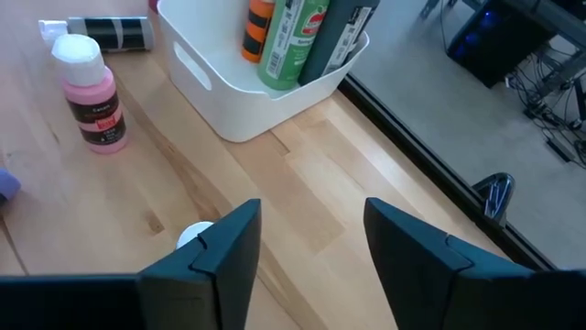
Prompt: Please tell me how far I should go up or down in the gripper frame to center on the green bottle @ 299,14.
a) down 88 millimeters
b) up 88 millimeters
Response: b

Prompt: Could you work out the full three-part move from my fingertips to the pink bottle @ 88,82?
a) right 147 millimeters / down 36 millimeters / forward 108 millimeters
b) right 147 millimeters / up 36 millimeters / forward 108 millimeters
c) left 147 millimeters / down 36 millimeters / forward 108 millimeters
d) left 147 millimeters / up 36 millimeters / forward 108 millimeters
Response: d

Prompt: What forward advance puts the fingertips level with the green bottle @ 299,14?
a) 493 millimeters
b) 216 millimeters
c) 326 millimeters
Response: b

Prompt: How far laterally do the gripper fingers have to travel to be aligned with the green bottle @ 299,14, in mm?
Response: left 3 millimeters

